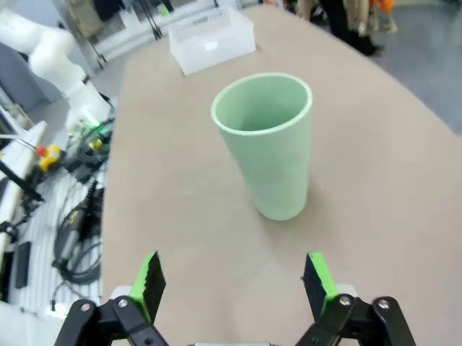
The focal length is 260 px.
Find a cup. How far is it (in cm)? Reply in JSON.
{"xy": [260, 112], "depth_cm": 27.0}
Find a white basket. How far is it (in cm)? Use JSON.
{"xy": [203, 32], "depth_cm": 76.7}
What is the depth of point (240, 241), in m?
0.316
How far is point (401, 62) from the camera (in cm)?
176.8
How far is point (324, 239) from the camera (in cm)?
28.8
